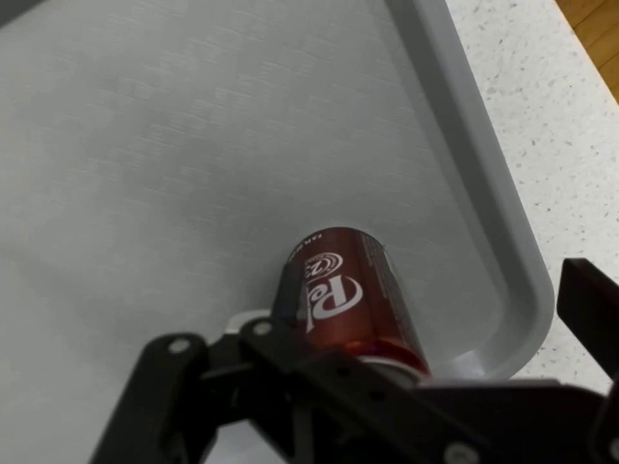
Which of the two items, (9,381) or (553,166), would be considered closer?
(553,166)

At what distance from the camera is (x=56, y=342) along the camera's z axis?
0.901ft

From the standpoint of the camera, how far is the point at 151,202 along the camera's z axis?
0.787ft

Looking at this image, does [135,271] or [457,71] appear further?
[135,271]

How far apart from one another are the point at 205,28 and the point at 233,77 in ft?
0.074

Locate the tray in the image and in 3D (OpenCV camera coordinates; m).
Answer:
(186, 161), at (-0.059, -0.034, 0.231)

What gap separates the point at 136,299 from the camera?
26.3 cm

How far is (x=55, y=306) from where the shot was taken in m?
0.264

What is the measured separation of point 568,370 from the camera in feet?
0.965

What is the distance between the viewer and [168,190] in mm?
237

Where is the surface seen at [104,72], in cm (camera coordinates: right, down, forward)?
(-9.0, -7.0, 21.3)

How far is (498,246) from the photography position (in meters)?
0.246

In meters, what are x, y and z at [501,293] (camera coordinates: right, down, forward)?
(0.111, 0.036, 0.265)

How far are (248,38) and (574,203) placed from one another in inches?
7.37

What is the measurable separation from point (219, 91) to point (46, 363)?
0.187 metres

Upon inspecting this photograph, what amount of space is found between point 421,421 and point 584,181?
0.216 metres

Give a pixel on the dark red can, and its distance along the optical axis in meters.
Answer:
[357,290], 0.191 meters

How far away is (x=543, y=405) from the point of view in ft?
0.279

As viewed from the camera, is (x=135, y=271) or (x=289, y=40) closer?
(x=289, y=40)
